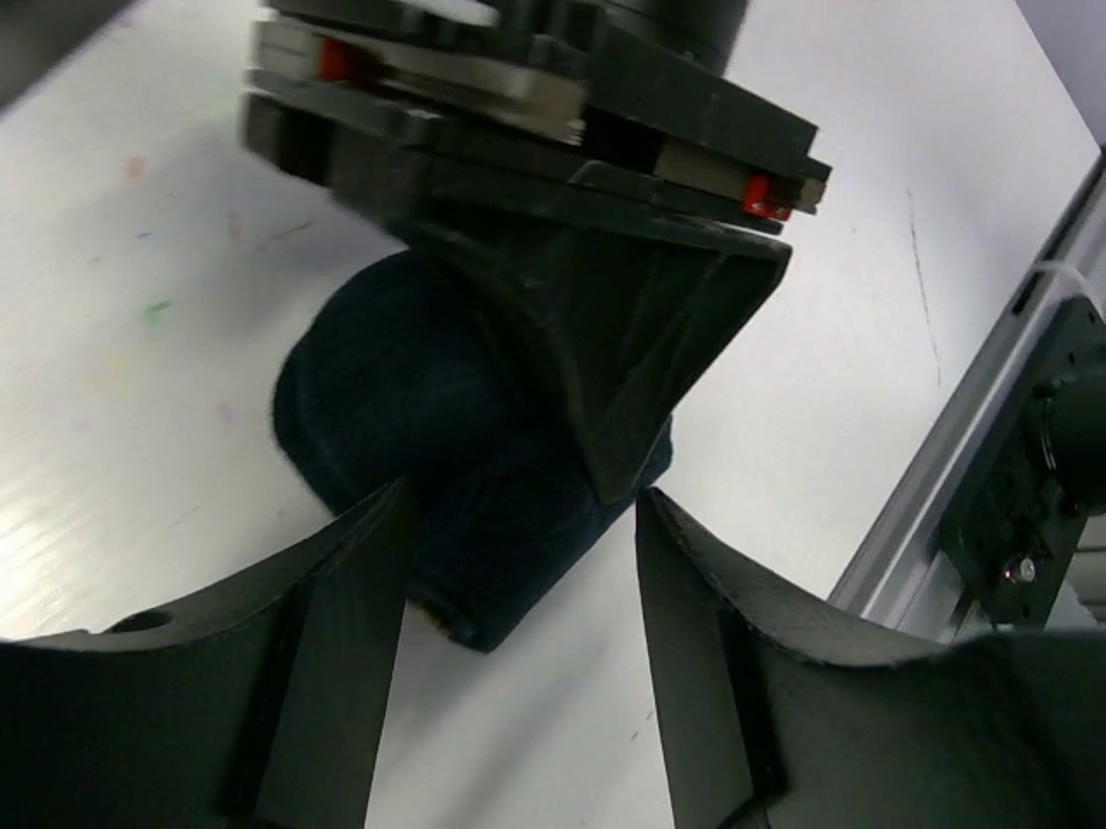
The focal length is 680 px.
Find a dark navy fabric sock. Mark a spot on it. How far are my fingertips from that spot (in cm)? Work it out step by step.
Where the fingertips would meet: at (523, 499), depth ≈ 14.9 cm
Dark navy fabric sock: at (393, 389), depth ≈ 18.3 cm
Ahead = object depth − fingertip depth = 18.3 − 14.9 = 3.4 cm
Right of the fingertips ≈ -3.7 cm
Down from the fingertips ≈ -2.6 cm
Distance = √(ahead² + right² + down²) = √(3.4² + (-3.7)² + (-2.6)²) = 5.7 cm
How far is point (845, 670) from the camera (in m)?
0.043
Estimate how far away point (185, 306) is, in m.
0.173
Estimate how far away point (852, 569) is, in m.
0.266
